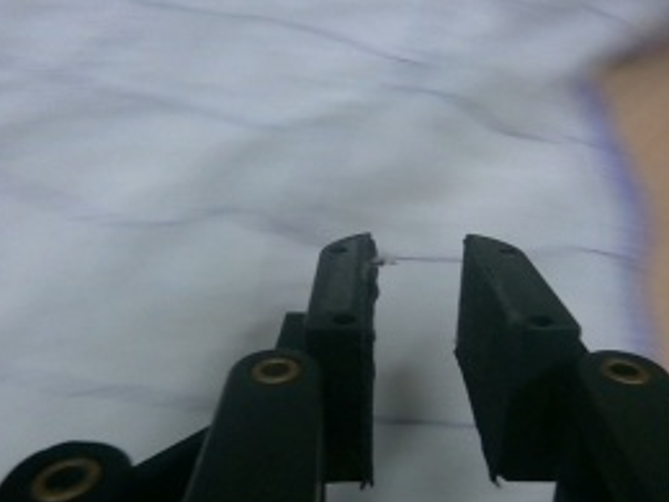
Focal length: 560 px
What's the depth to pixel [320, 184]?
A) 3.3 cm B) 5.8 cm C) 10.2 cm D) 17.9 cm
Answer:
D) 17.9 cm
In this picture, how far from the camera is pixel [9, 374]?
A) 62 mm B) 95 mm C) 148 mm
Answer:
C) 148 mm
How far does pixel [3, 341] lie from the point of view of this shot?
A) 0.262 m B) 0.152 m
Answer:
B) 0.152 m
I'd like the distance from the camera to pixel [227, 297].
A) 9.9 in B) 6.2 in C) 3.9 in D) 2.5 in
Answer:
B) 6.2 in
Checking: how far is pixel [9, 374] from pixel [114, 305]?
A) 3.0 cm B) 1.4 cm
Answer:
A) 3.0 cm
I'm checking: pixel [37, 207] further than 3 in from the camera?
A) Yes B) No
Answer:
A) Yes
